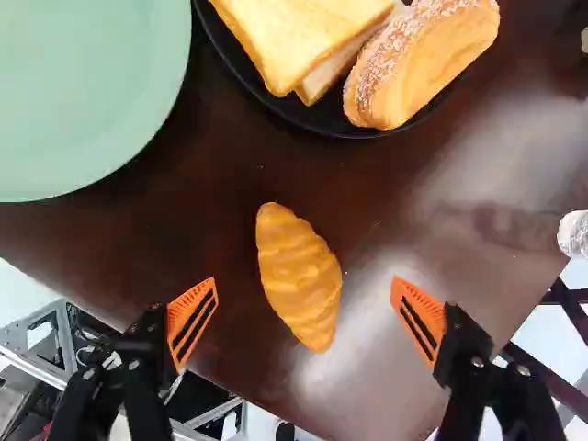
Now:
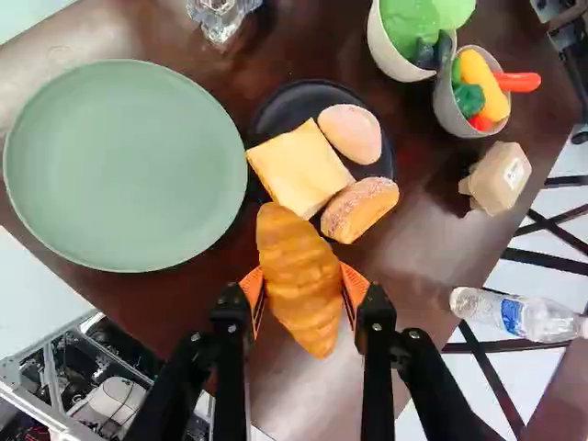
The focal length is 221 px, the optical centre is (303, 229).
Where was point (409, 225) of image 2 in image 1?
[500, 108]
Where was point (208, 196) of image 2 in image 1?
[122, 56]
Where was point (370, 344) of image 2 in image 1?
on the gripper
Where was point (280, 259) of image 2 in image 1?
moved
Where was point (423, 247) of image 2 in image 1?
[521, 147]
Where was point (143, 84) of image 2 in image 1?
out of view
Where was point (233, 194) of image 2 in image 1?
[166, 45]
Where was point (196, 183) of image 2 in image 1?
[98, 34]
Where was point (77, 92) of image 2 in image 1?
out of view
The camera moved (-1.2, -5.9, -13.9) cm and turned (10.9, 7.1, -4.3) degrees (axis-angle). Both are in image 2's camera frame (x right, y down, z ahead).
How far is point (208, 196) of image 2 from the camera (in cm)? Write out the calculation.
In image 1: (122, 56)
Lens distortion: too large to triangulate
Estimated depth: about 29.6 cm
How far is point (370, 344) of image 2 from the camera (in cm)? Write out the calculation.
In image 1: it moves with the camera, so can't triangulate
Estimated depth: about 11.5 cm
